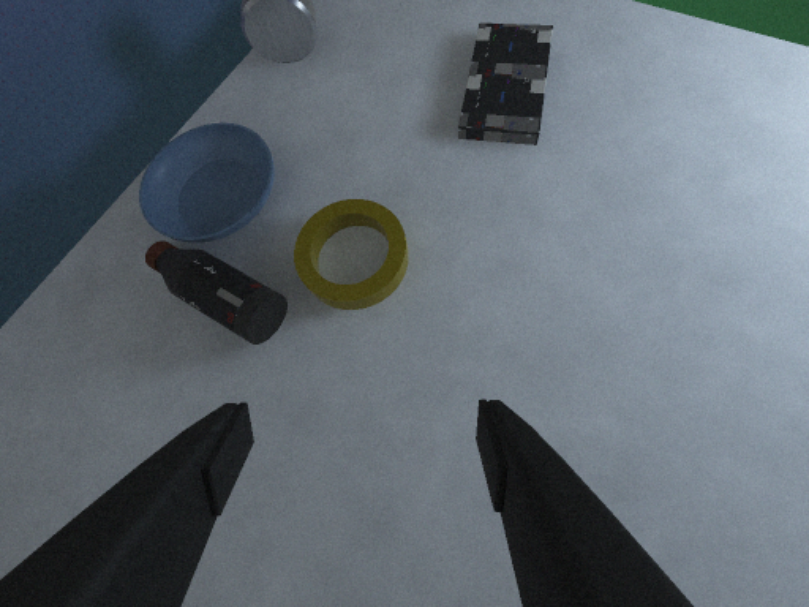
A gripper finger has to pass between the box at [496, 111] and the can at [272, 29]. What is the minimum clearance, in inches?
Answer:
7.3 inches.
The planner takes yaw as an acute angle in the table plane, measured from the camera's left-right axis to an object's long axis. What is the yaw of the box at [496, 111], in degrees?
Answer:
78 deg.
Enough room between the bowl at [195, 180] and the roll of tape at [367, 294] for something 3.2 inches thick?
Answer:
No.
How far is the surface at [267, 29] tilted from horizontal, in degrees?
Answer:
90 deg.
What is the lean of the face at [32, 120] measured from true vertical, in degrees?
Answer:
0 deg.
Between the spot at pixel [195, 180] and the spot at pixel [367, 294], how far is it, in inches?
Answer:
10.0 inches.
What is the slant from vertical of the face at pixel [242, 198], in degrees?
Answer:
90 deg.
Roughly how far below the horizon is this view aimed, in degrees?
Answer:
69 deg.
